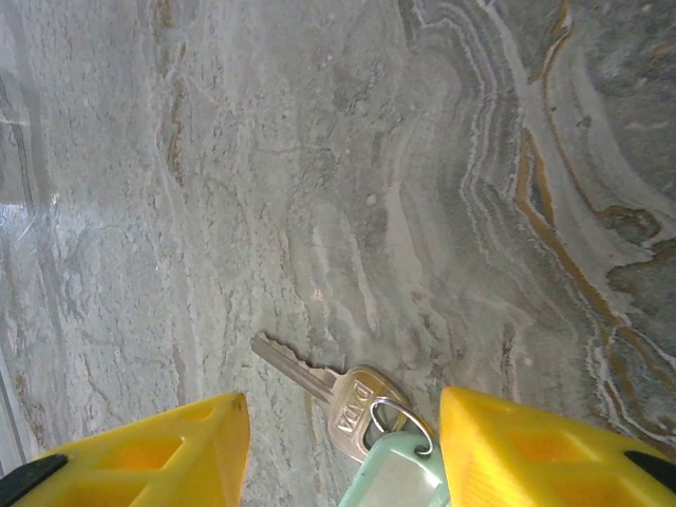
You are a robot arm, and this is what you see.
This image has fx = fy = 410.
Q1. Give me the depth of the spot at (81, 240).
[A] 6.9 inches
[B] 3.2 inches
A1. A

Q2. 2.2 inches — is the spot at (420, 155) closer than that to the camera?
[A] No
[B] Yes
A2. A

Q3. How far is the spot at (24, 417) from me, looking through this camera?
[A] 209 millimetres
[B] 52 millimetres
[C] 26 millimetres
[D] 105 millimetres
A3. A

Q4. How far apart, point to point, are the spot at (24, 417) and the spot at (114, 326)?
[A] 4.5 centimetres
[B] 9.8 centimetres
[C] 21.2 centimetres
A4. B

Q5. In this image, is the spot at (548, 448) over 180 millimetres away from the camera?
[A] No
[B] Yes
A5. A

